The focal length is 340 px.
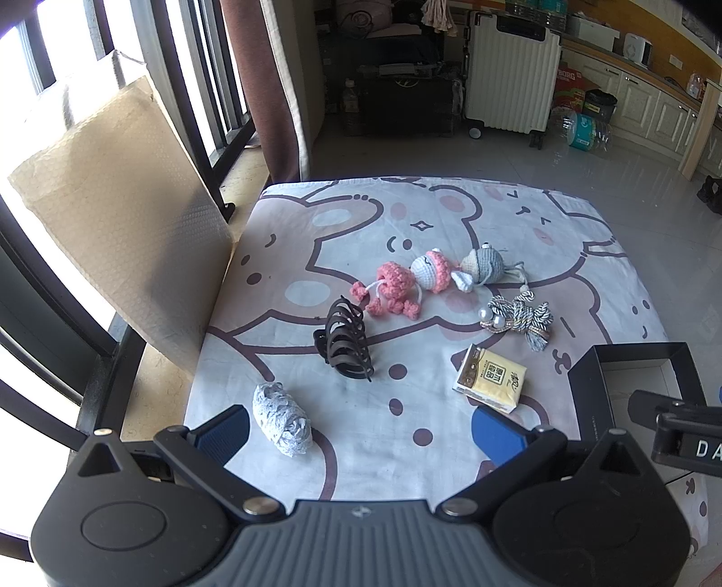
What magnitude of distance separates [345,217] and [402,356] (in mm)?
277

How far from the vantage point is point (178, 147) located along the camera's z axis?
399 mm

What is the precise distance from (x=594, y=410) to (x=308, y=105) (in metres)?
1.01

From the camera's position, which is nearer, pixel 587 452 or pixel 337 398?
pixel 587 452

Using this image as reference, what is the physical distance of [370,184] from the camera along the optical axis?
0.59 metres

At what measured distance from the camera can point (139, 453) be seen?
0.08 metres

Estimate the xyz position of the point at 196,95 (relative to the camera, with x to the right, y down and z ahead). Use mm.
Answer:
(-350, -500, 528)

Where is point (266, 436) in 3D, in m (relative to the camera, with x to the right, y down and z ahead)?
(-0.102, 0.117, 0.344)

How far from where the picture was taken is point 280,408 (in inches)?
12.73

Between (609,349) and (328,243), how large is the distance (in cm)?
42.0

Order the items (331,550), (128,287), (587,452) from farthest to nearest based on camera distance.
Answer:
(128,287), (587,452), (331,550)

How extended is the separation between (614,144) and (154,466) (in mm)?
2105

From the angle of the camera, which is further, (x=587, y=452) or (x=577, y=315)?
(x=577, y=315)

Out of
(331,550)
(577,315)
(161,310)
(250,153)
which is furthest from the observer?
(250,153)

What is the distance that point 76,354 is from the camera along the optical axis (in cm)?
31.1

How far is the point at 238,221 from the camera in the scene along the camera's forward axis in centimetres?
66.3

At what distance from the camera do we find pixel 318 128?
40.53 inches

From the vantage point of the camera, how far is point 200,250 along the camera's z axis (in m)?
0.46

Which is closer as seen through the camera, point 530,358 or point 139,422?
point 530,358

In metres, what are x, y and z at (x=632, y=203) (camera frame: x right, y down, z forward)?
(1.024, -0.471, 0.882)

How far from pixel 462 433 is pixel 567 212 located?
0.51m

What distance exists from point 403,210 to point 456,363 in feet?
0.97

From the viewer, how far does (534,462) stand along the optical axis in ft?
0.24
